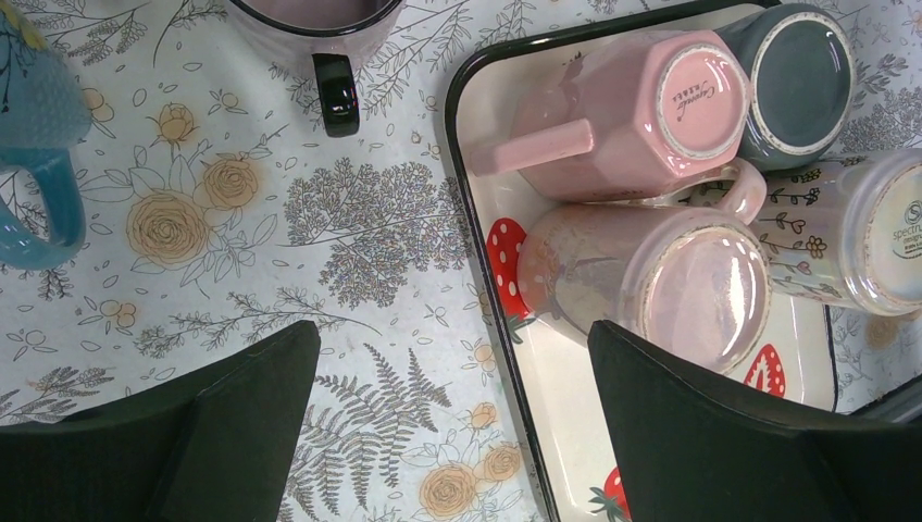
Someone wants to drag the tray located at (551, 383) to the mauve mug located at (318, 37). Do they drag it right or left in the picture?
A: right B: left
B
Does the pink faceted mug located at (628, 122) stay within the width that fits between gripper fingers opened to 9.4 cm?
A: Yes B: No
A
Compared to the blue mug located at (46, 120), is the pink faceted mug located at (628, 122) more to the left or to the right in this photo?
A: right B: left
A
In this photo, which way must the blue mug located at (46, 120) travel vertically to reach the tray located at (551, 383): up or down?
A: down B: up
A
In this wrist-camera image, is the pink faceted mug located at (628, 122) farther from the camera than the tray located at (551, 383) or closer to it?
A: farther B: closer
B
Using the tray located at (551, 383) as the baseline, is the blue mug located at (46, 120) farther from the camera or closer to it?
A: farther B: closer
B
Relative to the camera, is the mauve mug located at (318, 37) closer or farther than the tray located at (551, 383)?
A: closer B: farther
A
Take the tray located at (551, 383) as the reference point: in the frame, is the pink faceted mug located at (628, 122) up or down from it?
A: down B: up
B
